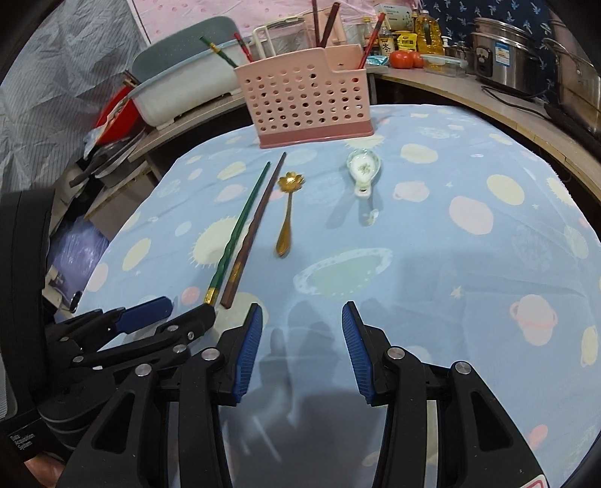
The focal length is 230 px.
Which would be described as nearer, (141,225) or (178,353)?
(178,353)

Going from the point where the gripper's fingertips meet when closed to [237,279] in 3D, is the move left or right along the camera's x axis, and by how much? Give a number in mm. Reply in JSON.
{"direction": "left", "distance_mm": 53}

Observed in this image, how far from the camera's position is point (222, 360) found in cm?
7.6

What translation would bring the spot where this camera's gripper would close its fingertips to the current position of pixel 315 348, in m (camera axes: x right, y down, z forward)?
(0.007, 0.022, 0.006)

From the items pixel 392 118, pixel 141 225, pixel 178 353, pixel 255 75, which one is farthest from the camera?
pixel 392 118

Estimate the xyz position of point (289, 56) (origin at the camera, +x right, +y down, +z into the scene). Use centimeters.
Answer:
(-1.7, -25.9, 22.5)

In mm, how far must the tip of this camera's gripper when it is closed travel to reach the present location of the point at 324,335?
22

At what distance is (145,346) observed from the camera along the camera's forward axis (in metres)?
0.09

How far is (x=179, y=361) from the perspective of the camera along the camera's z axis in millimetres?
86

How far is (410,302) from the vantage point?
0.14 metres

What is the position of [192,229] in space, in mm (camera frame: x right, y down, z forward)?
(-127, -27, 247)

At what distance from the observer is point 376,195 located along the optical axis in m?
0.21

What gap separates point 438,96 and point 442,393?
1.988 ft

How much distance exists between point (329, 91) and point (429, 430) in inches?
14.68

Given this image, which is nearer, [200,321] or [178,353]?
[178,353]

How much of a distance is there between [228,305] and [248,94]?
0.984 ft

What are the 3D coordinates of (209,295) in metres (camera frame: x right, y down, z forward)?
(-0.074, 0.034, 0.174)

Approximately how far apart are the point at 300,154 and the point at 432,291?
24.9cm

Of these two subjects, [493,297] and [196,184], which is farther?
[196,184]

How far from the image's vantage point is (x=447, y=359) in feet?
0.35

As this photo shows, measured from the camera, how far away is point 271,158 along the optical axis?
0.32 m

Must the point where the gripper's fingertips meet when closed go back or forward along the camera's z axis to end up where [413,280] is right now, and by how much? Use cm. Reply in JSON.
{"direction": "forward", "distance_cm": 1.9}

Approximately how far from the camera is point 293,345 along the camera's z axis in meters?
0.14

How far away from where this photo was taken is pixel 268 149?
0.34 metres

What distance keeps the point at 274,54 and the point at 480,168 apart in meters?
0.71

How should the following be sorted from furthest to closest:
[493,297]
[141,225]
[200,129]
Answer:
[200,129] → [141,225] → [493,297]

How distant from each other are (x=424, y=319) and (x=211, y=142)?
52.6 centimetres
